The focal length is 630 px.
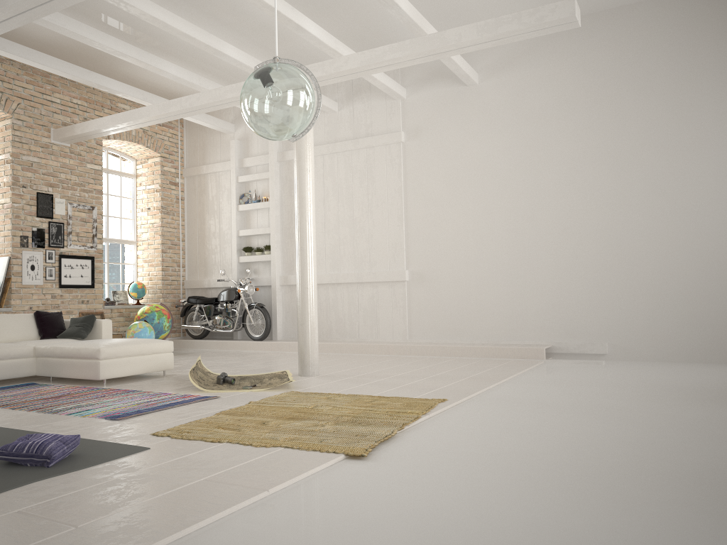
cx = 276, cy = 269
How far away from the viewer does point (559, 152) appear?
8.96 meters

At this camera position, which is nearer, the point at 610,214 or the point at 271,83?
the point at 271,83

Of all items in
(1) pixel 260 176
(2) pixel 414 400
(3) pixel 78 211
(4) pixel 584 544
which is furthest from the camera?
(1) pixel 260 176

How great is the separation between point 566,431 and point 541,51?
22.4ft

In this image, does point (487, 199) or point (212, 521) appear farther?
point (487, 199)

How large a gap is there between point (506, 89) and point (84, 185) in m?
6.84

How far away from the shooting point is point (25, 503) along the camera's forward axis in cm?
277

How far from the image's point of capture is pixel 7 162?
951 centimetres

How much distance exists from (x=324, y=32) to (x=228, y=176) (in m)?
4.62

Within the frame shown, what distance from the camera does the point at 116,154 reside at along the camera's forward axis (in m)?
12.1

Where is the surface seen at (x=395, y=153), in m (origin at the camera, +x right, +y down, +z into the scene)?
(1.94, -1.88, 10.28)

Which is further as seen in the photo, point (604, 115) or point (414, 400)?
point (604, 115)

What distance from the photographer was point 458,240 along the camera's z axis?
382 inches

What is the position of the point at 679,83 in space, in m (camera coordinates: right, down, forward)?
(5.22, -2.41, 8.20)

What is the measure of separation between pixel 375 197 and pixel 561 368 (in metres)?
4.09

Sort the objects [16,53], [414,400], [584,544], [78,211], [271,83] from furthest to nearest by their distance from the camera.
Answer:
[78,211]
[16,53]
[414,400]
[271,83]
[584,544]

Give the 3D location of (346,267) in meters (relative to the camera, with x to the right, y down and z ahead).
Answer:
(1.19, -0.04, 10.70)

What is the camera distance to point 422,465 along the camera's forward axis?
3.36 metres

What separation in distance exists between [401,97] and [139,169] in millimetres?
5286

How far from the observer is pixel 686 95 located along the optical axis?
26.7 feet

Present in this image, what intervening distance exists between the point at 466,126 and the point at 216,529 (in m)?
8.51

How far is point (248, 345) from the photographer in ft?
36.3

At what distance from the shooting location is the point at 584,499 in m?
2.74
